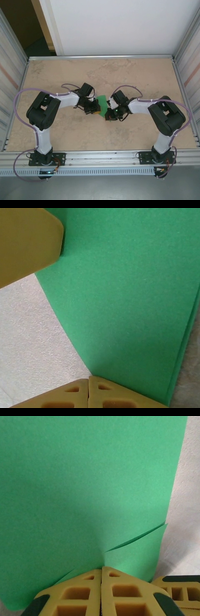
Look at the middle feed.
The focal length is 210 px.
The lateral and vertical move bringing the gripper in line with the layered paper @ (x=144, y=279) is 1.7 cm right and 5.1 cm up.
